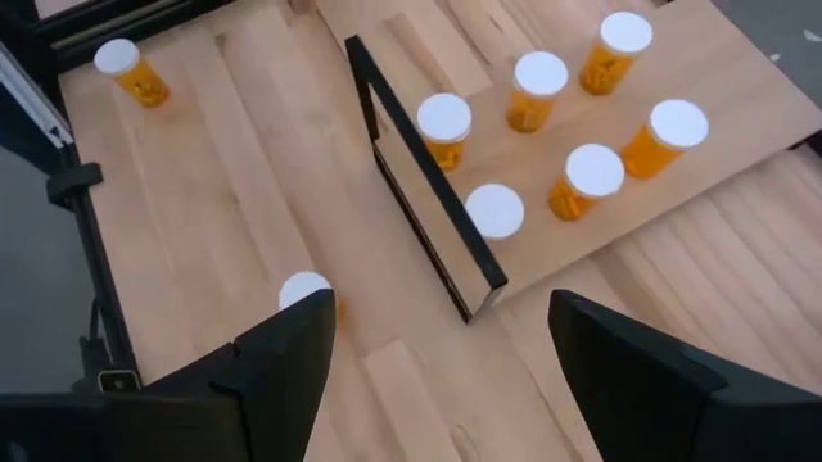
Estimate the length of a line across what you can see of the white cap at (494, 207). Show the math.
Physical size: about 4.5 cm
Endpoints: (483, 185), (509, 235)
Size in the image = sqrt((509 - 483)^2 + (235 - 185)^2) = 56 px
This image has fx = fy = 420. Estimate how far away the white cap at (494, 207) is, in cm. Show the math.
Distance from the camera = focal length * physical size / size in the image = 420 * 4.5 / 56 = 33.8 cm
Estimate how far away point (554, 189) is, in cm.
37.8
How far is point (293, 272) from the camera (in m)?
0.430
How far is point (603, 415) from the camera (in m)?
0.084
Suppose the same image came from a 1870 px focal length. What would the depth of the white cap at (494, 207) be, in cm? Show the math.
Distance from the camera = focal length * physical size / size in the image = 1870 * 4.5 / 56 = 150.3 cm
